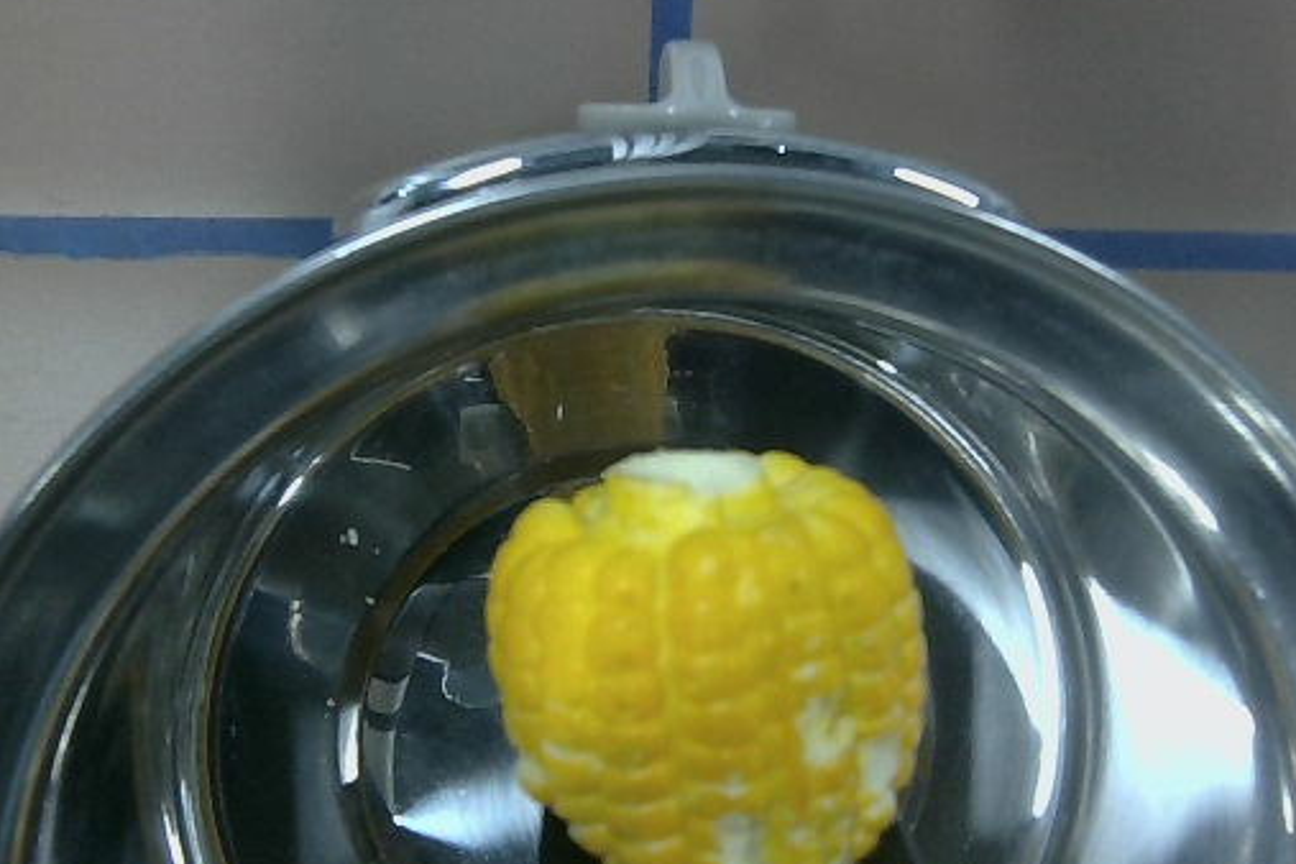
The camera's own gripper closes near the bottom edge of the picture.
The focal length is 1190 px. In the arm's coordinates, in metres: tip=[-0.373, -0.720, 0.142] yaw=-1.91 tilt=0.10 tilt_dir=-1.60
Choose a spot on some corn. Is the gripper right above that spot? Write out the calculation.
Corn: at (704, 622)
Going straight down, the gripper lands at: (709, 841)
Gap right in the image ≈ -0.005 m
Gap up in the image ≈ 0.038 m
Image right, in the arm's axes = (cos(yaw), sin(yaw)) = (cos(-1.91), sin(-1.91)) = (-0.333, -0.943)
Image up, in the arm's axes = (-sin(yaw), cos(yaw)) = (0.943, -0.333)
Move = gap right × image right + gap up × image up = -0.005 × (-0.333, -0.943) + 0.038 × (0.943, -0.333) = (0.037, -0.008) m
New position = tip + move = (-0.373, -0.720) + (0.037, -0.008) = (-0.336, -0.728) m
Distance to move = √(0.037² + (-0.008)²) = 0.038 m
Lined up (within 0.02 m)? 0.038 ≥ 0.02, so no
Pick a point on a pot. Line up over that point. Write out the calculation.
Pot: at (198, 742)
Going straight down, the gripper lands at: (709, 841)
Gap right in the image ≈ -0.088 m
Gap up in the image ≈ -0.011 m, ignoring height (the point only appears above the landing spot because of the viewpoint)
Image right, in the arm's axes = (cos(yaw), sin(yaw)) = (cos(-1.91), sin(-1.91)) = (-0.333, -0.943)
Image up, in the arm's axes = (-sin(yaw), cos(yaw)) = (0.943, -0.333)
Move = gap right × image right + gap up × image up = -0.088 × (-0.333, -0.943) + (-0.011) × (0.943, -0.333) = (0.019, 0.087) m
New position = tip + move = (-0.373, -0.720) + (0.019, 0.087) = (-0.354, -0.633) m
Distance to move = √(0.019² + 0.087²) = 0.089 m
Lined up to begin with (within 0.02 m)? 0.089 ≥ 0.02, so no
